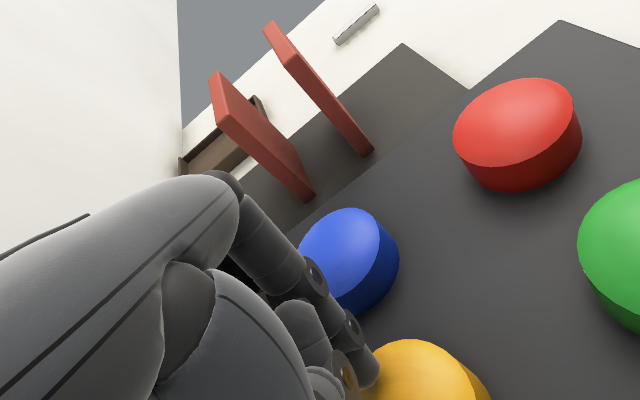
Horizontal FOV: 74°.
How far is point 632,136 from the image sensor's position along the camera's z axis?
0.620 ft

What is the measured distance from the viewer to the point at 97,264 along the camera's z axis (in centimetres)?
7.1

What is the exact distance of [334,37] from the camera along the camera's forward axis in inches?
18.86

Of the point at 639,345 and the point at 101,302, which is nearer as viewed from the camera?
the point at 101,302

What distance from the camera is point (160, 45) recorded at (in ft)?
2.76

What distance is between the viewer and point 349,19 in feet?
1.67

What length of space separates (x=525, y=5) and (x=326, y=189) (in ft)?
0.70

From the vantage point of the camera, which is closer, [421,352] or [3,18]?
[421,352]

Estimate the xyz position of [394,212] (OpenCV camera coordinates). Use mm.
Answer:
(44, 7, 248)

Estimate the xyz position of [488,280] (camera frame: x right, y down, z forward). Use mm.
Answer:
(77, 37, 192)

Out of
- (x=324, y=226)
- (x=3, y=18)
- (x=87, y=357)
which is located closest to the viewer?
(x=87, y=357)

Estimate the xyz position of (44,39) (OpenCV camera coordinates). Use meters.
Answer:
(-0.309, -0.180, 0.474)

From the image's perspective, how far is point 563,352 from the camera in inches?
6.27

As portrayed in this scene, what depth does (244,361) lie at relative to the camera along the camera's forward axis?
0.08m

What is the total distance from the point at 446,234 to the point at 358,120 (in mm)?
159

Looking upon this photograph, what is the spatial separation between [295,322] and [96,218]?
0.07 metres

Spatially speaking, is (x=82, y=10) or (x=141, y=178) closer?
(x=141, y=178)

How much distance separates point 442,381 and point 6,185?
31.0 cm

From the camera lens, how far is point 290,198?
34.6 centimetres

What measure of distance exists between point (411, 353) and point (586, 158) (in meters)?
0.12

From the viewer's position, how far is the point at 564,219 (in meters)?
0.19

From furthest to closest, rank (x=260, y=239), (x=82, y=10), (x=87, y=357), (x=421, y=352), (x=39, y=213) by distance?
(x=82, y=10) → (x=39, y=213) → (x=421, y=352) → (x=260, y=239) → (x=87, y=357)

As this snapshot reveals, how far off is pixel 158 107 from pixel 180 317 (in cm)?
60.1
